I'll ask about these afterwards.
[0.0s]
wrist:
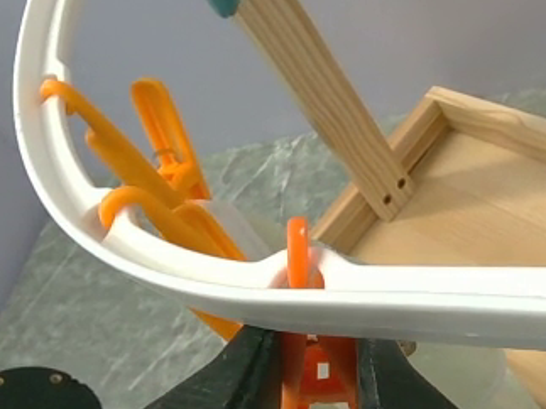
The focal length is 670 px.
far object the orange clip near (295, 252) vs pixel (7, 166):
Pixel (7, 166).
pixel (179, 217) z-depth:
0.172 m.
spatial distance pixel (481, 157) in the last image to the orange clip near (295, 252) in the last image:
0.580 m.
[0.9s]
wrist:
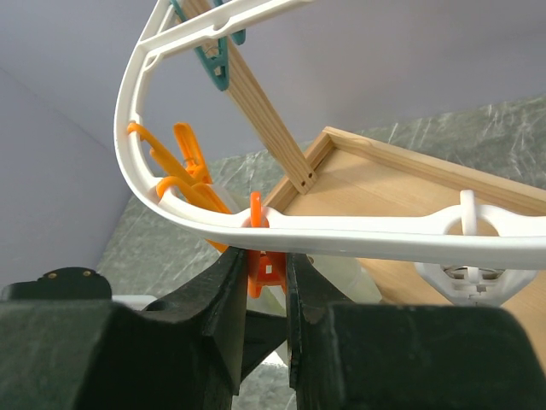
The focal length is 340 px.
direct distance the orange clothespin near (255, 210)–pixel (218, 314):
0.045 m.
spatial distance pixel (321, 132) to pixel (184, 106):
0.323 m.
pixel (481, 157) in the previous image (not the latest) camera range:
0.650 m.
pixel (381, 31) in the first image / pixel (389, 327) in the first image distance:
0.615 m.
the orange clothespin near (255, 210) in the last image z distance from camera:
0.110 m.
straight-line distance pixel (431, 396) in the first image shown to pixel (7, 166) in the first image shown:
1.048 m.
